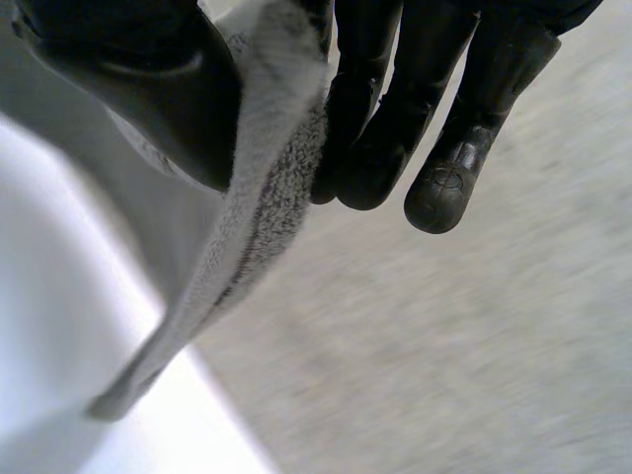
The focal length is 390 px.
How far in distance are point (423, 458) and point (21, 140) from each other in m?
0.777

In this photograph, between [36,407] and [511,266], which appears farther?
[511,266]

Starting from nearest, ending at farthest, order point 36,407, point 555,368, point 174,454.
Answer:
point 36,407
point 174,454
point 555,368

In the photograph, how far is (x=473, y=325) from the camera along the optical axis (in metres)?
0.552

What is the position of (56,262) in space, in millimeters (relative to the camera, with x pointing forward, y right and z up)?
(496, -329, -37)

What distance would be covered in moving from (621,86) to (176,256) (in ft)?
2.296

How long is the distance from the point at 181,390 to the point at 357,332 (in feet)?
0.858

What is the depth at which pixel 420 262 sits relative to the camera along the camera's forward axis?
567 millimetres

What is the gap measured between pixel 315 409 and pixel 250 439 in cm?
11.1

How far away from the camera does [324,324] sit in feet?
1.912

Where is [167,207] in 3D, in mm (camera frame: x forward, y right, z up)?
(629, -235, 42)

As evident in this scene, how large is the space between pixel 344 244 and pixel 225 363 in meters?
0.261

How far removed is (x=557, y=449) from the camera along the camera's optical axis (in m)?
0.530

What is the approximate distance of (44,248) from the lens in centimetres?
49.5

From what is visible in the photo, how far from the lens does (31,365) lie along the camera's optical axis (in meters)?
0.380

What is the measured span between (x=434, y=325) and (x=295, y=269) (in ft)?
0.719

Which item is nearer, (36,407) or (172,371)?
(36,407)

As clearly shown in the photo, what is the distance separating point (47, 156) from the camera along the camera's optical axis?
637 millimetres

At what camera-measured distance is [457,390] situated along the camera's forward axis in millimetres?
552

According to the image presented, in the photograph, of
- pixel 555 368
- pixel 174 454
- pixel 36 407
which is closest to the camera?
pixel 36 407

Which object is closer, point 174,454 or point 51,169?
point 174,454

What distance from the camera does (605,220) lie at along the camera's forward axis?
53.5cm

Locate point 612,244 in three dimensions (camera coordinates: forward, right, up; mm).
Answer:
(532, 415, -15)
